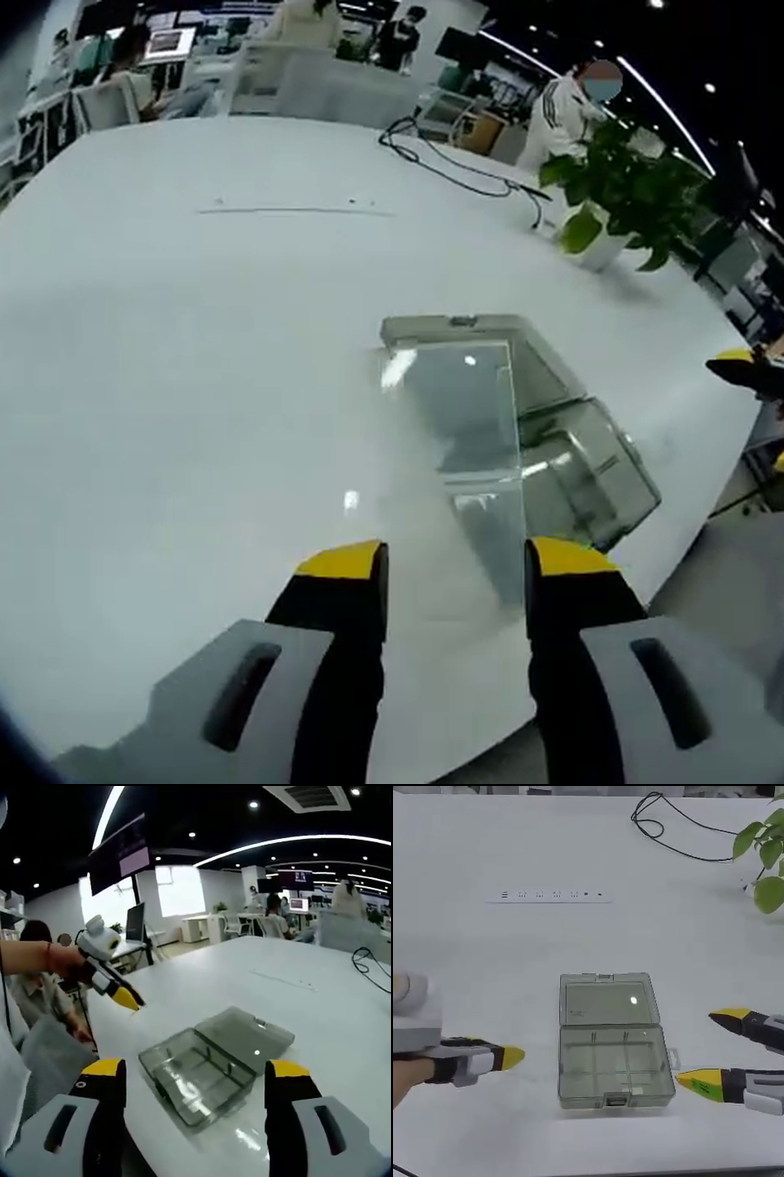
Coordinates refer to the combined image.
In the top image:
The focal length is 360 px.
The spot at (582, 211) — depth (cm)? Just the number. 52.1
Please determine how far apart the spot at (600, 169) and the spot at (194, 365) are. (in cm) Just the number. 69.0
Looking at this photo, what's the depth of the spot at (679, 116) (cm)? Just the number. 254.6
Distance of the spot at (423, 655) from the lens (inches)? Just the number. 6.5
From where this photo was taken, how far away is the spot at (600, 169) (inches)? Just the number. 18.8
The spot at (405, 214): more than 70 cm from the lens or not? no
